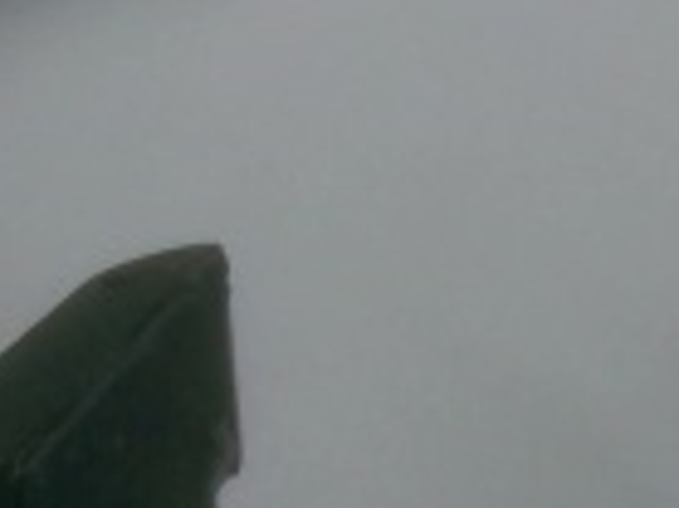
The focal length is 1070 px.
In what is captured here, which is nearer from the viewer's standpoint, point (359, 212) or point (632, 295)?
point (632, 295)

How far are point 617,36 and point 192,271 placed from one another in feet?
0.806

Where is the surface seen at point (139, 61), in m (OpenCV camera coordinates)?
(-0.057, -0.057, 0.329)

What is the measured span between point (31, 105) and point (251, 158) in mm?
72

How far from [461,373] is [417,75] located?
4.22 inches

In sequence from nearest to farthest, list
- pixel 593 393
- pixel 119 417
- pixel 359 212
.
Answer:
1. pixel 119 417
2. pixel 593 393
3. pixel 359 212

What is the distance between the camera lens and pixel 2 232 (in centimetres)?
28.6

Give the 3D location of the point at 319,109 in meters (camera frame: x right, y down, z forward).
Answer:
(-0.004, -0.040, 0.302)

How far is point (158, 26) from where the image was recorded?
341mm

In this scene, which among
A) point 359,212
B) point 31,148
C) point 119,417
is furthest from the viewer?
point 31,148

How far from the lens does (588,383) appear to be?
227 mm

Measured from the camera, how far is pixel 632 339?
0.233 metres

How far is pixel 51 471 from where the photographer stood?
70 mm

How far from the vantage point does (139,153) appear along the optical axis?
0.300 meters

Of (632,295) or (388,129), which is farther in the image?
(388,129)

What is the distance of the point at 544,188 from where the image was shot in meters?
0.270

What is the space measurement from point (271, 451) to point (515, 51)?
0.146 meters

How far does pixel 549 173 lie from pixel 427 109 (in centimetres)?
4.2

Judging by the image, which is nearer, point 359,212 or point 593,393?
point 593,393

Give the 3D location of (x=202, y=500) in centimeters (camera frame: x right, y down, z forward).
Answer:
(-1.1, 2.0, 9.1)

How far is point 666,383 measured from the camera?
224mm

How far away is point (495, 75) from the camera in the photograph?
304 millimetres
